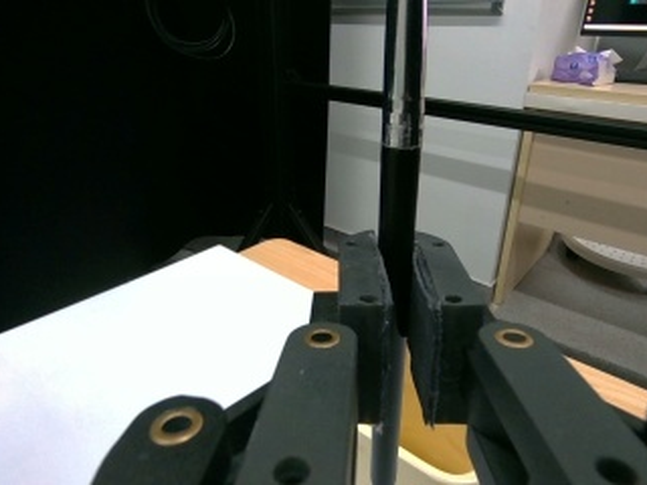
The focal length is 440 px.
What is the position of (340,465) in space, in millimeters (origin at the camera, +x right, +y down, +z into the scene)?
(2, 24, 46)

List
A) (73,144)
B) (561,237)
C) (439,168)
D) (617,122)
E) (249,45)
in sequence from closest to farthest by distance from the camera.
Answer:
(617,122) → (73,144) → (249,45) → (439,168) → (561,237)

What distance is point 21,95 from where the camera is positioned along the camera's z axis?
0.962m

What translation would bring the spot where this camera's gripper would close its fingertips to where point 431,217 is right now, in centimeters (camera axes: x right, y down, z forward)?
(36.5, -9.5, 140.7)

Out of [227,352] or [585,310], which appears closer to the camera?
[227,352]

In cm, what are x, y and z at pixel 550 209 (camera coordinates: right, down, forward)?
(68.5, -10.0, 127.3)

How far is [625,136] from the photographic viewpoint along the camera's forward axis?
820 millimetres

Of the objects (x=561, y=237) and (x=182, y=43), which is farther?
(x=561, y=237)

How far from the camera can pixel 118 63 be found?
1.087 meters

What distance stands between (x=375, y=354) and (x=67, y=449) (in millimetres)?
317

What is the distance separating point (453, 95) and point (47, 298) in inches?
48.16

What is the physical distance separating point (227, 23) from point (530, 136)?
92.5 centimetres

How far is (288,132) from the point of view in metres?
1.415

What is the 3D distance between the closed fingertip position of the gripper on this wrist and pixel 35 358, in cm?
39.3

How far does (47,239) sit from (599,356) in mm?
1535

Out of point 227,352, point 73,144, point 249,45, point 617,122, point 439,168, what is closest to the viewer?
point 227,352

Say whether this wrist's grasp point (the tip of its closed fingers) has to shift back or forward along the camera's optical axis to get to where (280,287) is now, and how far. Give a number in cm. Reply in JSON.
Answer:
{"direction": "forward", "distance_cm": 37.3}

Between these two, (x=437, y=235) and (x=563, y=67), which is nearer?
(x=563, y=67)

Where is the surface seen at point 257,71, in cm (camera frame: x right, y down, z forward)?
(-20.1, -53.2, 138.1)

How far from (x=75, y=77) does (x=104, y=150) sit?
0.173 m

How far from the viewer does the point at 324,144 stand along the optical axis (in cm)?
145.7

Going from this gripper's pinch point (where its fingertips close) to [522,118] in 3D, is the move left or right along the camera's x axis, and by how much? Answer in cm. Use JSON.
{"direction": "right", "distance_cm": 42.3}

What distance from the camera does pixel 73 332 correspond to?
42.0 cm

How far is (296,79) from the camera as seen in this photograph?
1.341m

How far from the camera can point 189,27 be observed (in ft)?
3.916

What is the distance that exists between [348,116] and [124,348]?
4.443 feet

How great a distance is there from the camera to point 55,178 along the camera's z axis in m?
1.056
